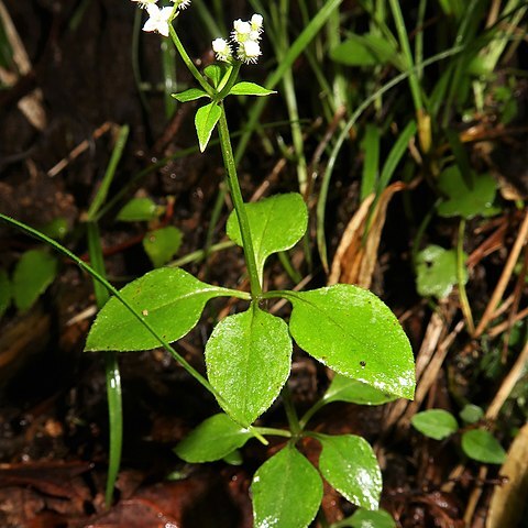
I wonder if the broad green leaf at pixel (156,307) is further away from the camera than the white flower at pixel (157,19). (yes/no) yes
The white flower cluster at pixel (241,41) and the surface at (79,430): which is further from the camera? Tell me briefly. The surface at (79,430) is more distant.
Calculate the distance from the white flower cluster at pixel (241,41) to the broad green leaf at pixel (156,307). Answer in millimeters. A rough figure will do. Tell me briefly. Best guess: 59 mm.
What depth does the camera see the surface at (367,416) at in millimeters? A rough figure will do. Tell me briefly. It's 263 mm away.
